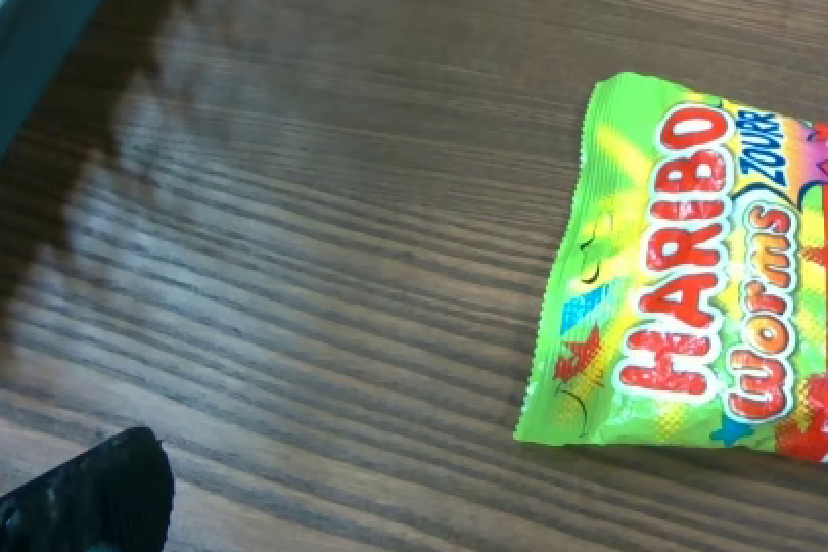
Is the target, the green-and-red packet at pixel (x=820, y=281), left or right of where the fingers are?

Right.

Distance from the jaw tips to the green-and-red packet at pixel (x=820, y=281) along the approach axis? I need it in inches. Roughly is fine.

3 in.

